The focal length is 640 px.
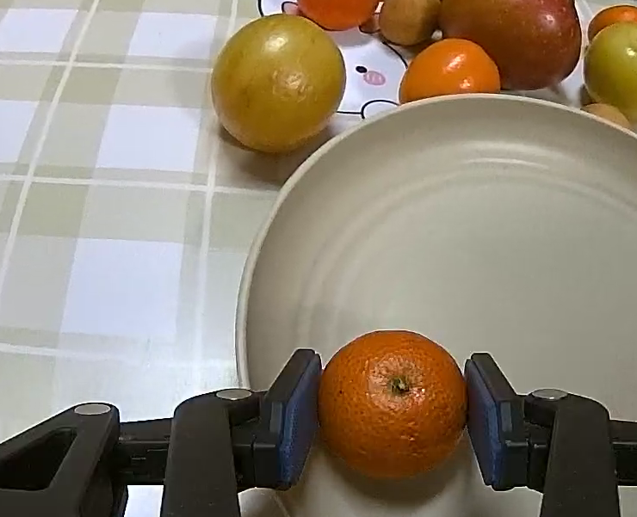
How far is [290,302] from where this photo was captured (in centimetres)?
18.0

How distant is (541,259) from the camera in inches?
8.43

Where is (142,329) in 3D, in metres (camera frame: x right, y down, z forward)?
(-0.053, 0.021, 0.187)

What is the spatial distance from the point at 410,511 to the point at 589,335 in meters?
0.087

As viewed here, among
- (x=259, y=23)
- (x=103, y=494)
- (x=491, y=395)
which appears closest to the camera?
(x=103, y=494)

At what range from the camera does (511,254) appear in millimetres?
214

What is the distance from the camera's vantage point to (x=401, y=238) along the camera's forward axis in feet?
0.689

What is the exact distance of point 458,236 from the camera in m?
0.215

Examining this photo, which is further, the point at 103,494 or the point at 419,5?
the point at 419,5

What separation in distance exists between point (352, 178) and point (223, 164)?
50 mm

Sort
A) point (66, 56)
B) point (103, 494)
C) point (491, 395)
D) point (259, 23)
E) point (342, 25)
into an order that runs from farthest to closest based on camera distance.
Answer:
point (342, 25) → point (66, 56) → point (259, 23) → point (491, 395) → point (103, 494)

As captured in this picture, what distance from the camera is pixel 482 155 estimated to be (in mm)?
229

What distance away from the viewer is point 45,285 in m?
0.190

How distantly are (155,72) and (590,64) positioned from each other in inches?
7.32

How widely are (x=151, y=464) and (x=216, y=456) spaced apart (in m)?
0.017

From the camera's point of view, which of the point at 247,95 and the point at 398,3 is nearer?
the point at 247,95

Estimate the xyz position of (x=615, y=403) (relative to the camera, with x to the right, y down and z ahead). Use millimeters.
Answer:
(93, 48, 187)

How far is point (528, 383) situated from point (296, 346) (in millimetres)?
72

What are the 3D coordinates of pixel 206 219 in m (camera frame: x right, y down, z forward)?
(-0.037, -0.013, 0.212)

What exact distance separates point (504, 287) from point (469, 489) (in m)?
0.070

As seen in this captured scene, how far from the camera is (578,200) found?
0.229 meters

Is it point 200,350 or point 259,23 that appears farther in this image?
point 259,23

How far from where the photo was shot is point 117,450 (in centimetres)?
9.3
